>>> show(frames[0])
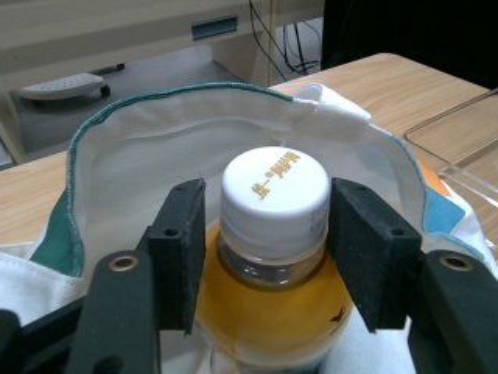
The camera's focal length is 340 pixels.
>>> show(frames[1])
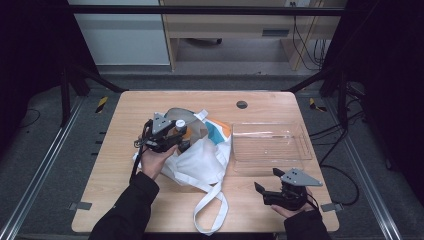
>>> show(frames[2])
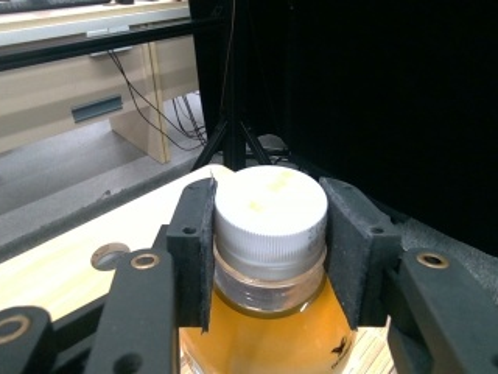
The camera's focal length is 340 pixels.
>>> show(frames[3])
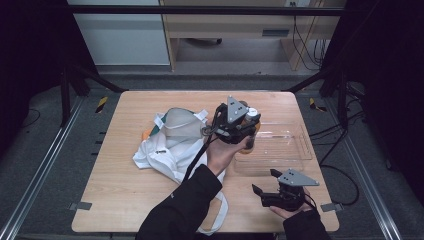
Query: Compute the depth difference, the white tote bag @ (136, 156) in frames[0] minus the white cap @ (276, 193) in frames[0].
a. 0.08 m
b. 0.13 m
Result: a
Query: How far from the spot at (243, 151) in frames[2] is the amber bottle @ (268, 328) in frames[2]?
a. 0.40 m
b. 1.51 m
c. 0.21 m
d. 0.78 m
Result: b
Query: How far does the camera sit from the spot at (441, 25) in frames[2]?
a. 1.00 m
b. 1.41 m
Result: a
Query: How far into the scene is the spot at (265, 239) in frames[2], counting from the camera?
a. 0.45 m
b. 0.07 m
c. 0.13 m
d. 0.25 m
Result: b
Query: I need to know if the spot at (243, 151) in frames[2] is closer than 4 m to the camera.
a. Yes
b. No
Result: a
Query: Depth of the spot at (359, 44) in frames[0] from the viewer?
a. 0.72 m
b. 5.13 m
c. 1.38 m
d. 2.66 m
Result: c
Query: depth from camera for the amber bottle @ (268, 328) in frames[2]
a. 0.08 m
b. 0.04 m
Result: a
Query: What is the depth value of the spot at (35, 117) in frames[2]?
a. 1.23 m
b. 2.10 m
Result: a
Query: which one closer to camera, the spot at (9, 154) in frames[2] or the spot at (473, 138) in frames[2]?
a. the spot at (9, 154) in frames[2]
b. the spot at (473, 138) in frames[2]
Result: b
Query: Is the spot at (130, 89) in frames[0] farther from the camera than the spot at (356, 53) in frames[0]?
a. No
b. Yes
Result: b
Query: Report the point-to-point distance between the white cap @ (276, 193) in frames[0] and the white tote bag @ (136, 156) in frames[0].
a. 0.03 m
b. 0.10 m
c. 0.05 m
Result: b
